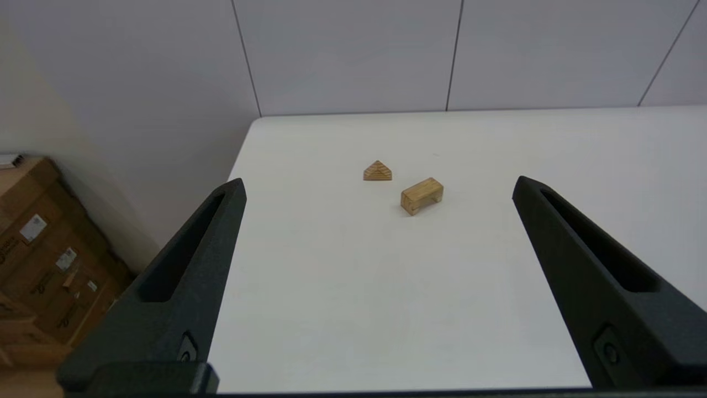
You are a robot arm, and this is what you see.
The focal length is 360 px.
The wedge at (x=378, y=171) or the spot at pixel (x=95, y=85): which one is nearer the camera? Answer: the wedge at (x=378, y=171)
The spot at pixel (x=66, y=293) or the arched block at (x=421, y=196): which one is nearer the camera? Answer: the arched block at (x=421, y=196)
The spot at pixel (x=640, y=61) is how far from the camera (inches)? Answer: 26.8 inches
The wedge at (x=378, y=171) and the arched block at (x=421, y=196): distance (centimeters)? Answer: 10.4 centimeters
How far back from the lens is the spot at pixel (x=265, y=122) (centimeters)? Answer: 73.9 centimeters
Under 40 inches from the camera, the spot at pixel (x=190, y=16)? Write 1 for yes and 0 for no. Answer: 1
